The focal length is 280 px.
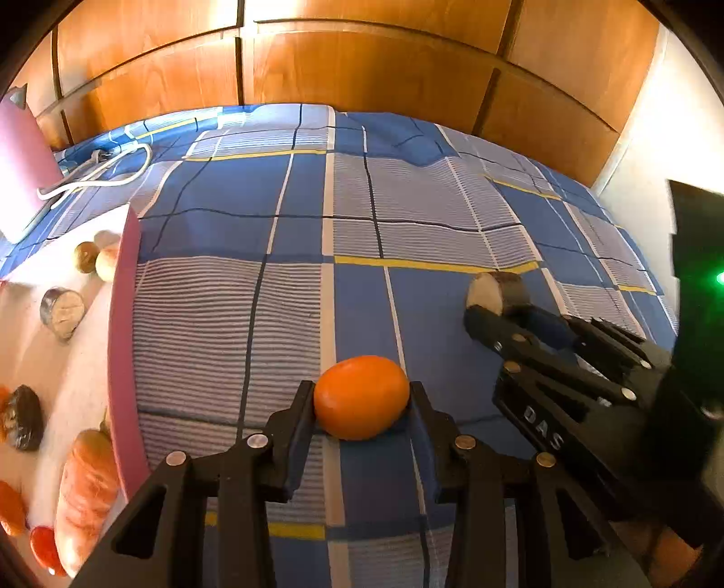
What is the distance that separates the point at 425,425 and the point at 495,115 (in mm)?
506

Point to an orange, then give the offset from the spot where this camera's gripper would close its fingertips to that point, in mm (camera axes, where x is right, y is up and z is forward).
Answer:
(362, 396), offset (1, 4, -29)

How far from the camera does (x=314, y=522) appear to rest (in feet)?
0.301

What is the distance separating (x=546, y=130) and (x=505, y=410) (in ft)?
1.821

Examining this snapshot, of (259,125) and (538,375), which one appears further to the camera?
(259,125)

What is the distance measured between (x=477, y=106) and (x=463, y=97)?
31 millimetres

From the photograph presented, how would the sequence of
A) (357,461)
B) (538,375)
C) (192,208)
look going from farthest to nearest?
(192,208)
(357,461)
(538,375)

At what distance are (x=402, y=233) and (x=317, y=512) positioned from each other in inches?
7.41

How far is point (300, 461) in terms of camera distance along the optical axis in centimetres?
8.1

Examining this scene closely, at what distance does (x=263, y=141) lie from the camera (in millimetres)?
255

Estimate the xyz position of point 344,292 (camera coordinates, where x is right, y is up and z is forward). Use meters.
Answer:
(-0.009, 0.013, 0.165)

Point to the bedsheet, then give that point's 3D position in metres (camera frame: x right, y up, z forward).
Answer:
(289,217), at (-0.053, 0.074, 0.198)

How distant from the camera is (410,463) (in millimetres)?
113

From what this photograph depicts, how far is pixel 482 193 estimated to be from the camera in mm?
237

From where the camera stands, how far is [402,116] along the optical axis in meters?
0.324

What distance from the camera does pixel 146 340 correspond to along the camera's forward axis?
0.410ft

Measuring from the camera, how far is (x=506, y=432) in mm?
125

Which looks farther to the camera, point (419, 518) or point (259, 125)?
point (259, 125)

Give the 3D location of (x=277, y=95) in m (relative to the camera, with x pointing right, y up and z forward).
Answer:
(-0.121, 0.325, 0.305)

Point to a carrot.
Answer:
[86,489]
